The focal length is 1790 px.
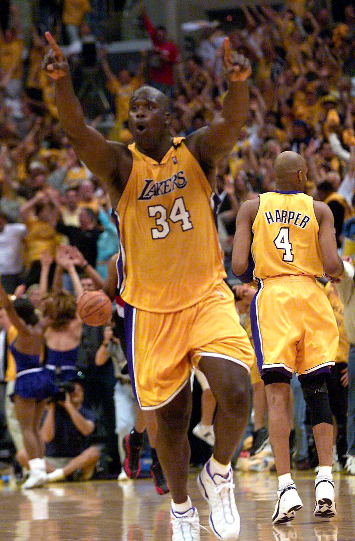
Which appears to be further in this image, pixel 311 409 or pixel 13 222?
pixel 13 222

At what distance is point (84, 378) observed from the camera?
20.5 metres

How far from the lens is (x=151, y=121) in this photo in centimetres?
913

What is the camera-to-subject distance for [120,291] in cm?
951

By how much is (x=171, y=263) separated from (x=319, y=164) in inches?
478

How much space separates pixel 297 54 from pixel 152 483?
42.5 feet

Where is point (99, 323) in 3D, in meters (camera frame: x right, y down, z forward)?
(-0.52, 0.36, 12.12)

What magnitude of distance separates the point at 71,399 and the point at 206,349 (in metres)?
11.3

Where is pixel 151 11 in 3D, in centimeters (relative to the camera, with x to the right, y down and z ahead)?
(-60, -597, 4137)

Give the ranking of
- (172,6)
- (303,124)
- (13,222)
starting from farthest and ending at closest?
(172,6)
(13,222)
(303,124)

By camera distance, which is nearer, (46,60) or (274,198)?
(46,60)

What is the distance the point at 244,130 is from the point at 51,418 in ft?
24.0

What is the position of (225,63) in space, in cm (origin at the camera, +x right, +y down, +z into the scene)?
(23, -97, 838)

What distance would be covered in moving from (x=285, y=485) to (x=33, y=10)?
1279 inches

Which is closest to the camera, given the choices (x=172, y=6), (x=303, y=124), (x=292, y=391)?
(x=292, y=391)

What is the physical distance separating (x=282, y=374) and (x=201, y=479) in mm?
1887

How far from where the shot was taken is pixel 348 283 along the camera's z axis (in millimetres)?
15594

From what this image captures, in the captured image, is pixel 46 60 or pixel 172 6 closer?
pixel 46 60

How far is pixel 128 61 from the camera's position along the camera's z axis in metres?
39.6

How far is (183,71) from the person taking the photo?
1358 inches

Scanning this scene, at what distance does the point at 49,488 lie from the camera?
711 inches

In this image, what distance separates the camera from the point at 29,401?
746 inches

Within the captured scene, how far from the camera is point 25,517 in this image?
42.5ft
